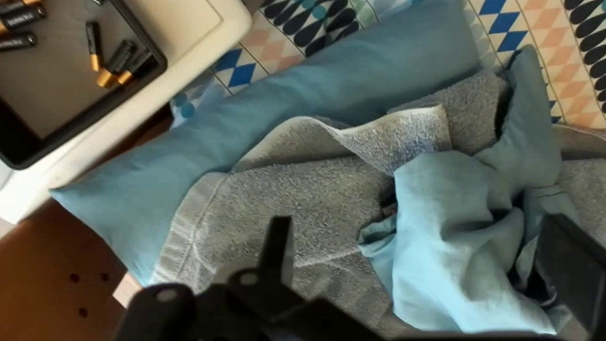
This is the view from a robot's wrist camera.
[INFO] camera depth of point <358, 163> (inches): 17.5
[INFO] lens-to-blue pillowcase seen at <454, 269> distance (inches): 14.9
[INFO] point <185, 237> depth (inches): 17.3
[INFO] depth at point <548, 237> (inches): 5.8
[INFO] the grey towel seen at <303, 209> z-depth (inches): 16.8
